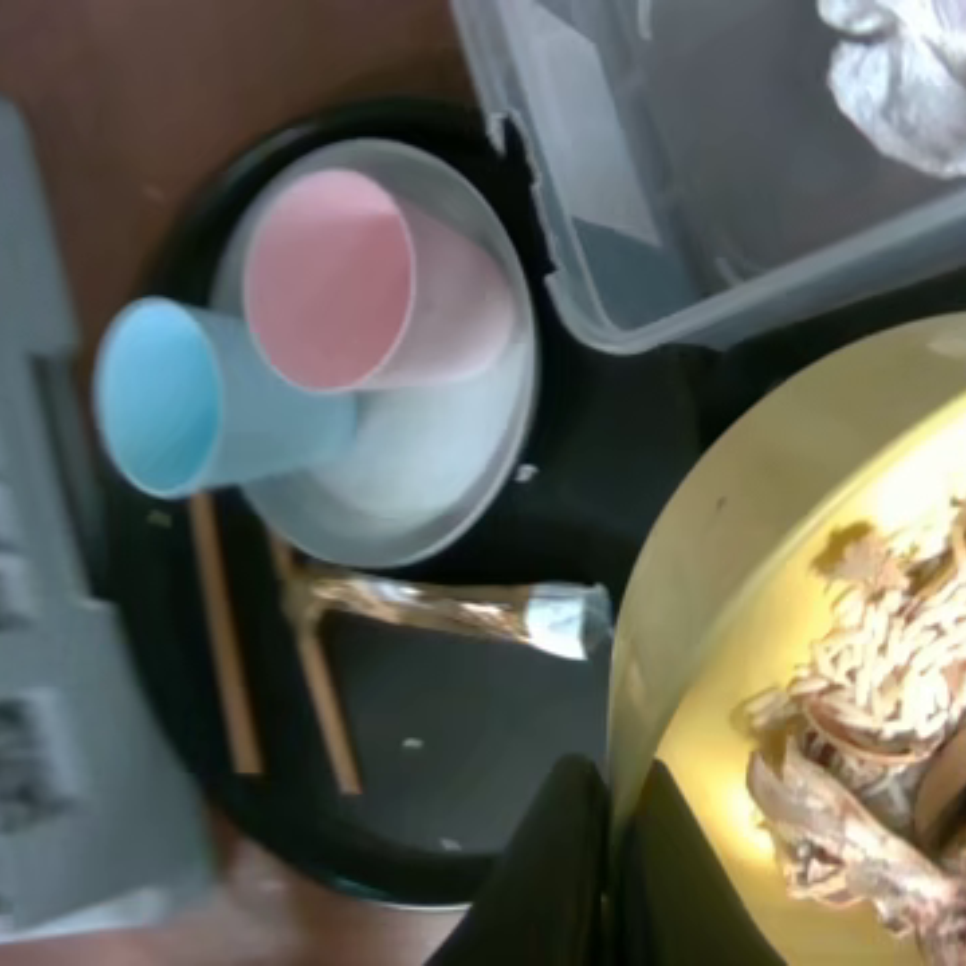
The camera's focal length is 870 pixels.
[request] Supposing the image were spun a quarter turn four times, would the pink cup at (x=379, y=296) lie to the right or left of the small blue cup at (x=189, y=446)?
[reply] Right
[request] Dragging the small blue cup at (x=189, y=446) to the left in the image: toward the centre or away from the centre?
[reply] Away from the centre
